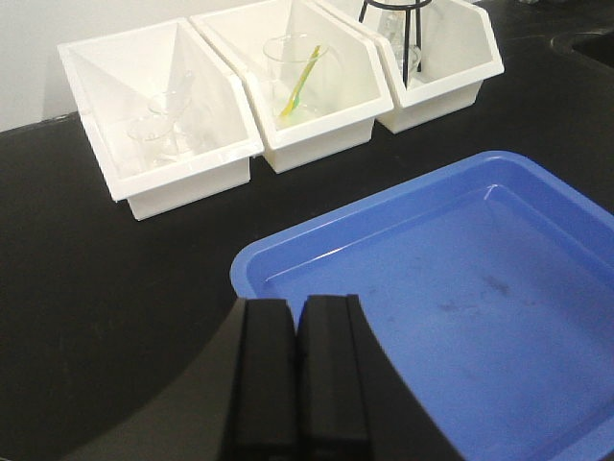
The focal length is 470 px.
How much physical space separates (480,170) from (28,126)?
56.9 centimetres

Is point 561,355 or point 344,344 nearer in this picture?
point 344,344

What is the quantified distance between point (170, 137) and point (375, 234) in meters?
0.276

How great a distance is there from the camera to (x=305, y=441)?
0.236 feet

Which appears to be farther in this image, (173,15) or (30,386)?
(173,15)

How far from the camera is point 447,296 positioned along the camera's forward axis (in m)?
0.407

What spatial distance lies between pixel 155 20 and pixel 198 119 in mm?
184

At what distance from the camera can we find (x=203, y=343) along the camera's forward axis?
0.388 m

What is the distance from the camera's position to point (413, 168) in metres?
0.535

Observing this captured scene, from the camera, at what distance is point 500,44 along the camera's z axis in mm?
746

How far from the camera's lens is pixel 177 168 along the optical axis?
1.485 feet

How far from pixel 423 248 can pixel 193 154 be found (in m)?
0.288

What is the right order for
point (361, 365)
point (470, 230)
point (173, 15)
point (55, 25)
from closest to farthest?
point (361, 365), point (470, 230), point (55, 25), point (173, 15)

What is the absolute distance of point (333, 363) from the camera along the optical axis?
87mm

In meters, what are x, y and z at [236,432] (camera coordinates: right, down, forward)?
(-0.009, 0.033, 0.073)

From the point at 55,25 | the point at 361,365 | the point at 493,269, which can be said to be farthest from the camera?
the point at 55,25

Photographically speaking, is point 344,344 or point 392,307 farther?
point 392,307

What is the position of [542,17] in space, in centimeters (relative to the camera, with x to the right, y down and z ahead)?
(41.6, -33.4, 81.1)

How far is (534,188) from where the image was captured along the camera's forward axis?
0.474m

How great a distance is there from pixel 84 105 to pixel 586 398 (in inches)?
18.96

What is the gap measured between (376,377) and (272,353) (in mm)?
20

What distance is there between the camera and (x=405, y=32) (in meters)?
0.551

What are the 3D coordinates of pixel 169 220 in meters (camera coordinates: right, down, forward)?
(-0.133, 0.007, 0.493)
